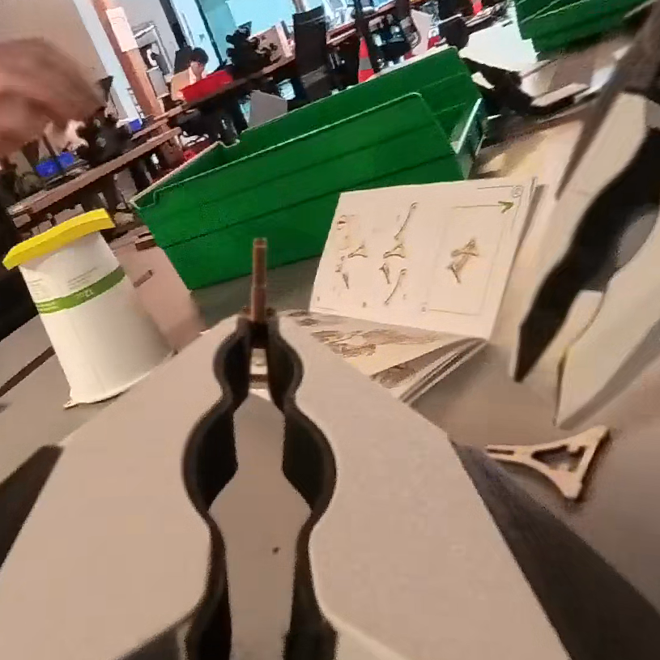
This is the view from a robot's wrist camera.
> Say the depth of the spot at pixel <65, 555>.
2.9 inches, roughly.
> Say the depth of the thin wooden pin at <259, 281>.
6.2 inches, roughly.
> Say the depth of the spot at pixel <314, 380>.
4.4 inches, roughly.
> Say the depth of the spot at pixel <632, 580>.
7.6 inches, roughly.
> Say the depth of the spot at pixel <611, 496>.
8.9 inches, roughly.
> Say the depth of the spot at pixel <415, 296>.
15.6 inches, roughly.
